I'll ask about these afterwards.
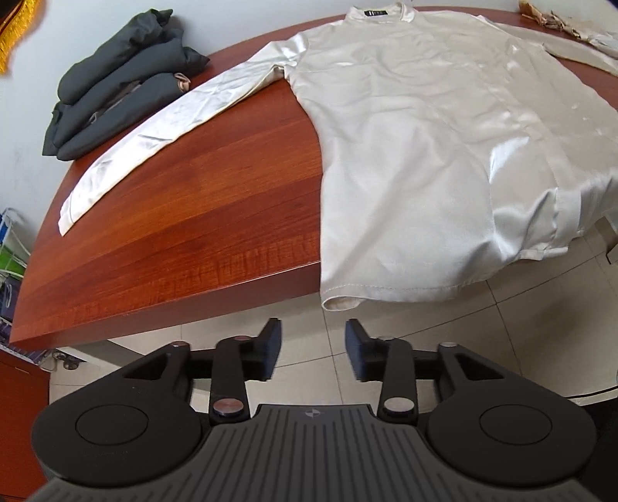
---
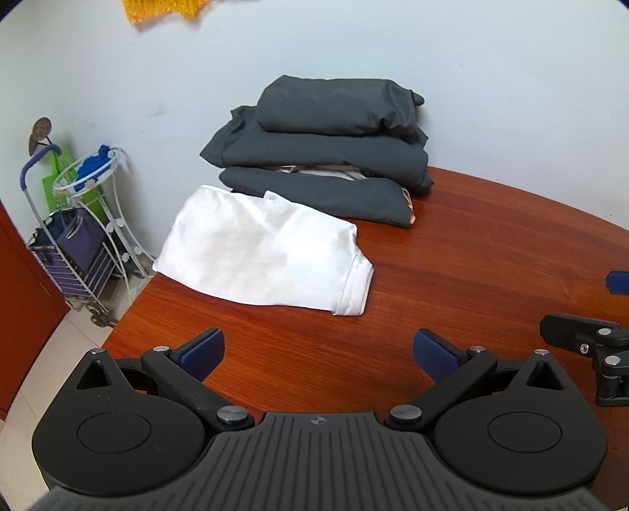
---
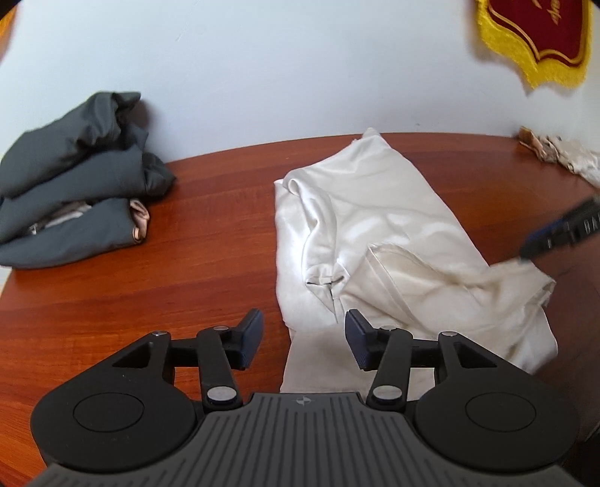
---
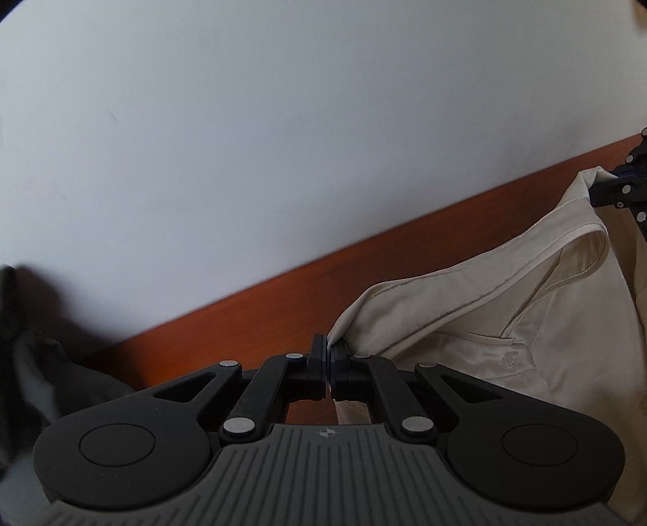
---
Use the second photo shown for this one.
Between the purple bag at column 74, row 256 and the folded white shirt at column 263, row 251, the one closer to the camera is the folded white shirt.
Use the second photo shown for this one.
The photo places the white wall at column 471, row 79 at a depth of 48.2 cm.
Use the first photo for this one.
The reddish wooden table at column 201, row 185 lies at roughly 29.4 cm from the camera.
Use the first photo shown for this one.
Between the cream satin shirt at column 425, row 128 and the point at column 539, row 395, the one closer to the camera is the point at column 539, row 395.
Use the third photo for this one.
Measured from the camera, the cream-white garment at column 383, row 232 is 35.9 cm away.
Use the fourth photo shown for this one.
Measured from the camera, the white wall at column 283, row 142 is 21.4 cm away.
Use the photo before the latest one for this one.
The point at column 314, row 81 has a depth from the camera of 50.6 cm.
